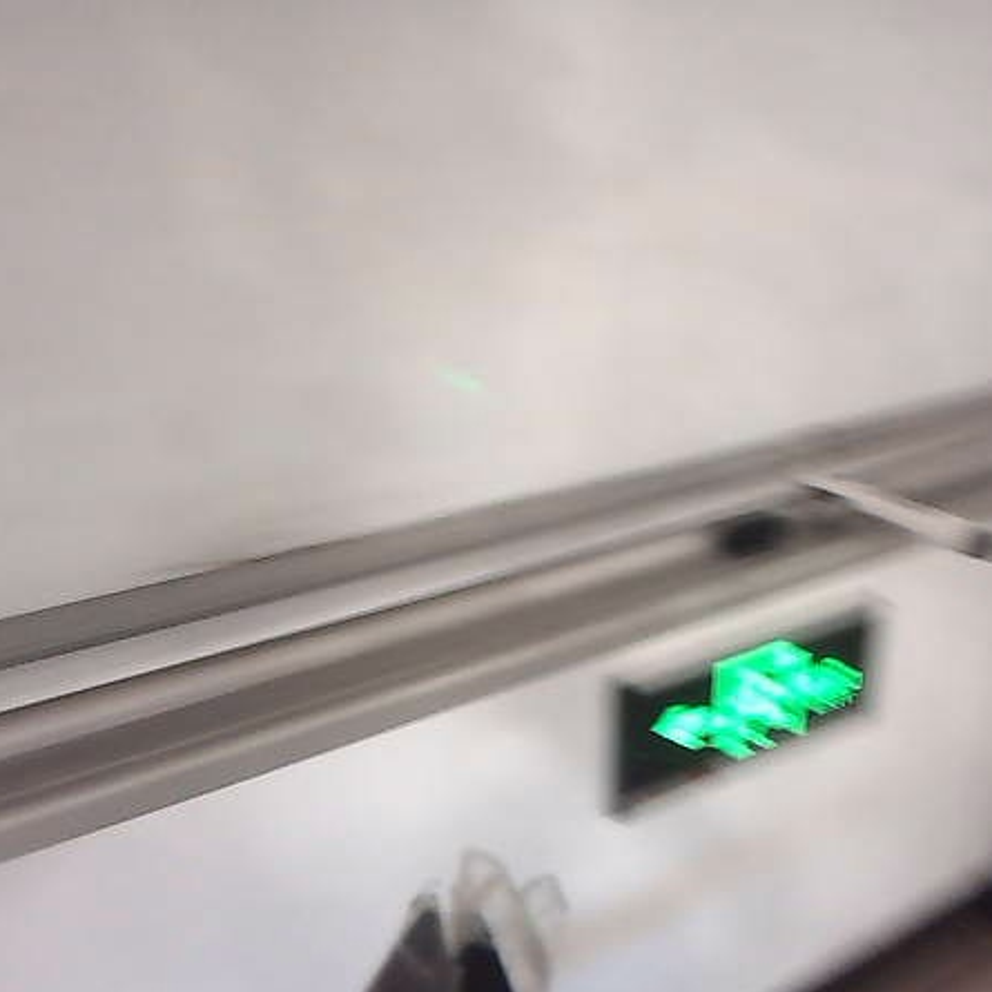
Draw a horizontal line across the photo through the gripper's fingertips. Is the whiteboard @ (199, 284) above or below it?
above

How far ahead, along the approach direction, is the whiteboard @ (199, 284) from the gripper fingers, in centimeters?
roughly 18.0 cm

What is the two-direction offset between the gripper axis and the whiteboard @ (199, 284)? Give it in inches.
left by 4.1 in and up by 3.8 in

